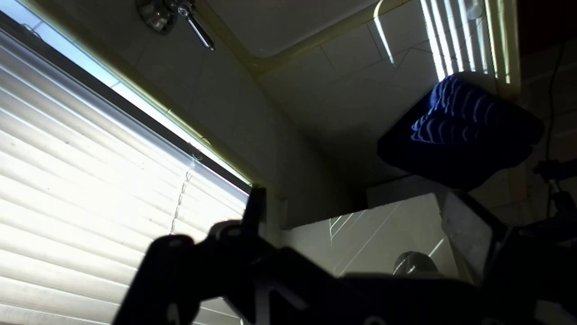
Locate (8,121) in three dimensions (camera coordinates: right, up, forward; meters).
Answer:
(-0.286, 0.043, 0.335)

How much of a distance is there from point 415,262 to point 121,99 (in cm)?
45.4

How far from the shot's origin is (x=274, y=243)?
681mm

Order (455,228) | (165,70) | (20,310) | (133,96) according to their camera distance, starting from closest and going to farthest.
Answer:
(455,228) < (20,310) < (133,96) < (165,70)

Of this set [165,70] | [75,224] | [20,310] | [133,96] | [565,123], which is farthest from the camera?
[565,123]

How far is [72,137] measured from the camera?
38.5 centimetres

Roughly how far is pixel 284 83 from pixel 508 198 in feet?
3.266

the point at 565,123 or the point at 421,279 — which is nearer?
the point at 421,279

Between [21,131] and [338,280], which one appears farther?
[21,131]

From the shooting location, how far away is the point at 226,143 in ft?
2.066

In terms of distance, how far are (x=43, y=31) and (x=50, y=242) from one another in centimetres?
25.8

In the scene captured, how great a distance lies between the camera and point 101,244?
1.243 feet

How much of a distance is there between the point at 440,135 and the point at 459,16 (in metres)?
0.266

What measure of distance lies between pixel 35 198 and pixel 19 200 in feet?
0.046

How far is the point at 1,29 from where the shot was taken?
35.8cm

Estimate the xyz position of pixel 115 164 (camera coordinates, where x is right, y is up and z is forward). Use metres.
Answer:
(-0.224, 0.000, 0.423)

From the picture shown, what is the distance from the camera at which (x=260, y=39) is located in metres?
0.742

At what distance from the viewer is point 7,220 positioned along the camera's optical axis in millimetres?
309

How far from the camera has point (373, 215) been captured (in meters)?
0.622

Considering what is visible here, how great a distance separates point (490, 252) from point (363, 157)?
0.955 m

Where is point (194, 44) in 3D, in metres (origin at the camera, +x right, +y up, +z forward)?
(-0.186, 0.231, 0.643)

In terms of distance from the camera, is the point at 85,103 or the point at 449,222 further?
the point at 85,103

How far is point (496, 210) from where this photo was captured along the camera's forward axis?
1.305 m
